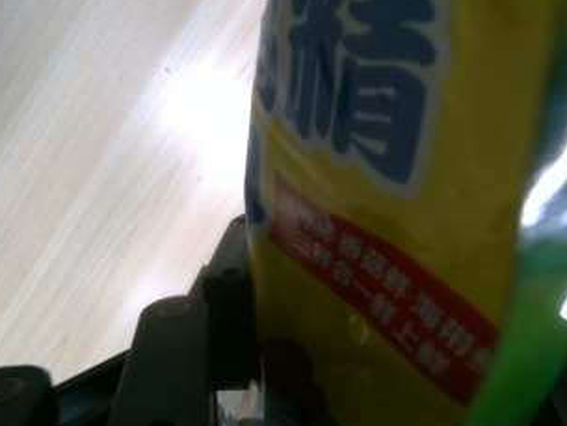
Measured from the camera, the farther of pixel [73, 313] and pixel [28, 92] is pixel [73, 313].
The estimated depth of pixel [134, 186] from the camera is 272 mm.
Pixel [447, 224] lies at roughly 52 mm from the camera.
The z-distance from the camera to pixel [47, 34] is 174 mm.
